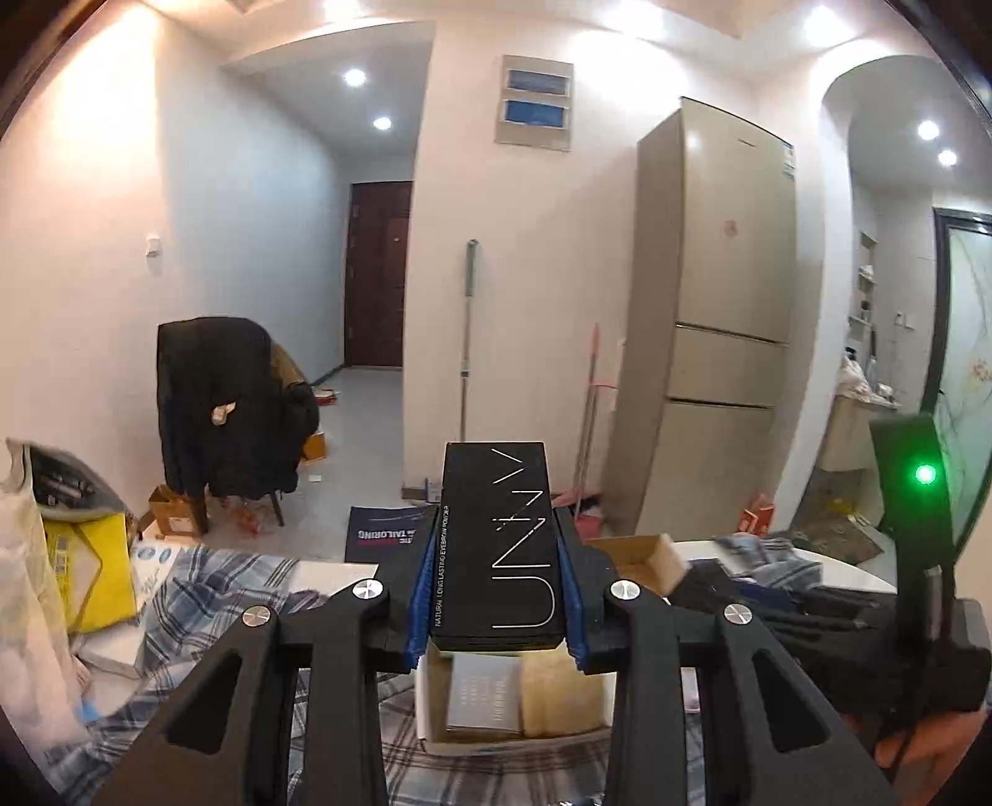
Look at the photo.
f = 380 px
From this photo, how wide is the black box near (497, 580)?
3.3 centimeters

